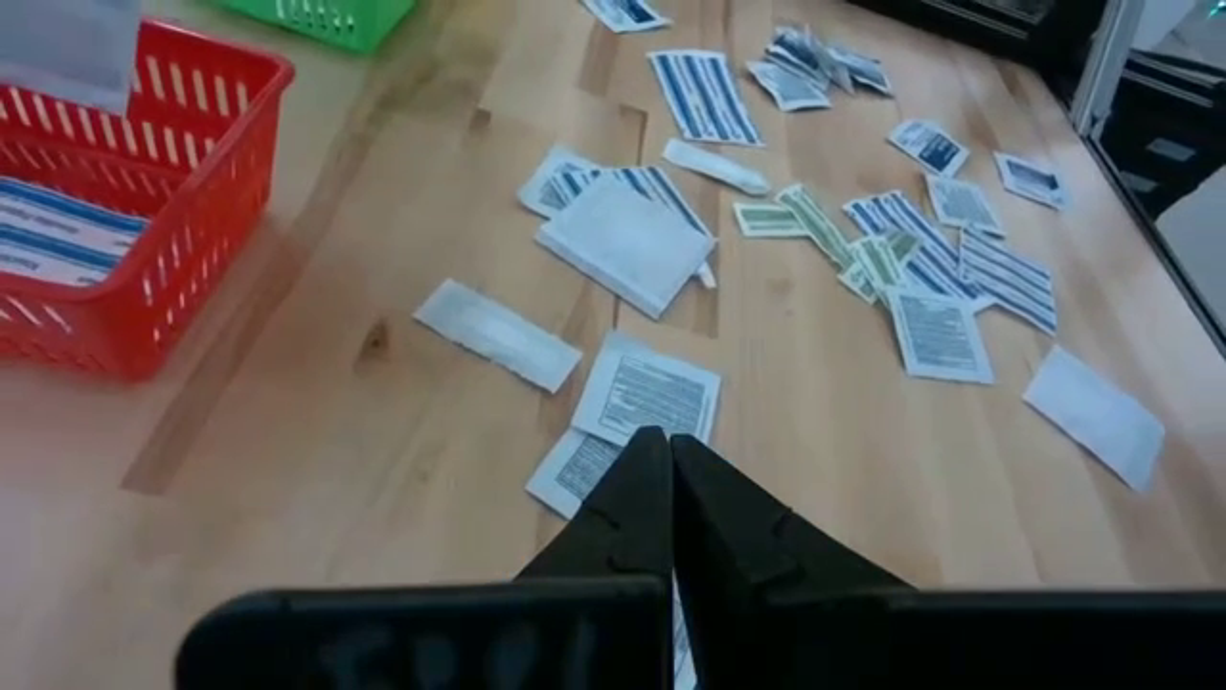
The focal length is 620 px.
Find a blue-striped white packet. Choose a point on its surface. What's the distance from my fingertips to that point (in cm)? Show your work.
Where the fingertips would meet: pixel (676, 458), depth: about 11.0 cm
Blue-striped white packet: pixel (1010, 276), depth: about 34.7 cm
Ahead = object depth - fingertip depth = 34.7 - 11.0 = 23.7 cm
Right of the fingertips: about 21.1 cm
Down from the fingertips: about -6.0 cm
Total distance = sqrt(ahead^2 + right^2 + down^2) = sqrt(23.7^2 + 21.1^2 + (-6.0)^2) = 32.3 cm
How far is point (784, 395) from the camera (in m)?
0.251
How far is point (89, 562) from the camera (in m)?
0.154
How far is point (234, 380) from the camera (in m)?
0.193
